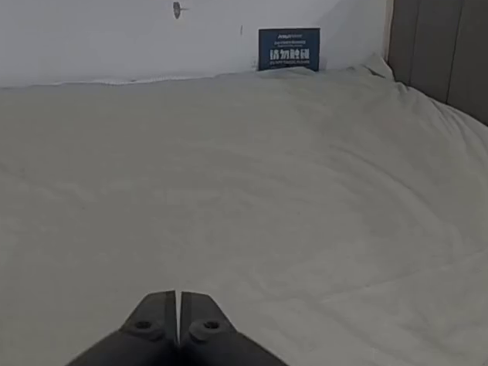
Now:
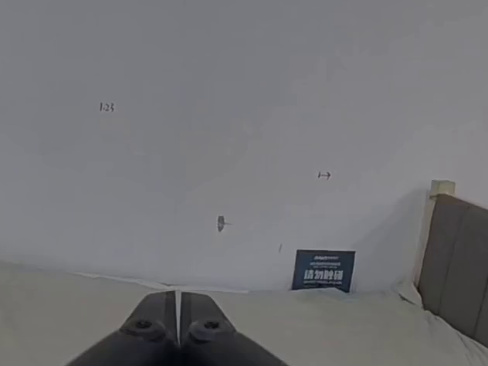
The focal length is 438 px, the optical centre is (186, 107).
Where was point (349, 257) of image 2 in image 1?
[314, 34]
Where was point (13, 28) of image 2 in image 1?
out of view
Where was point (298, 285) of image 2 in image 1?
[264, 66]
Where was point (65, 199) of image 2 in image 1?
[17, 13]
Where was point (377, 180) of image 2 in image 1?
out of view
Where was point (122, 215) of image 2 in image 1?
[76, 17]
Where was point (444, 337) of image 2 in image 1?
[416, 103]
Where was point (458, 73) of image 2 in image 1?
out of view
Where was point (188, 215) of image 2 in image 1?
[141, 5]
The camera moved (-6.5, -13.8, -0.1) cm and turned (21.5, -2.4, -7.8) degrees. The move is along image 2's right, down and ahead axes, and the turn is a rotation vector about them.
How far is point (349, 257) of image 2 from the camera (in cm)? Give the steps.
Same point in image 1: (314, 34)
Lens distortion: too large to triangulate
Depth ≈ 116.8 cm
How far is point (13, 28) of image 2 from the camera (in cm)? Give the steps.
Same point in image 1: out of view, so can't triangulate
Depth ≈ 118.6 cm
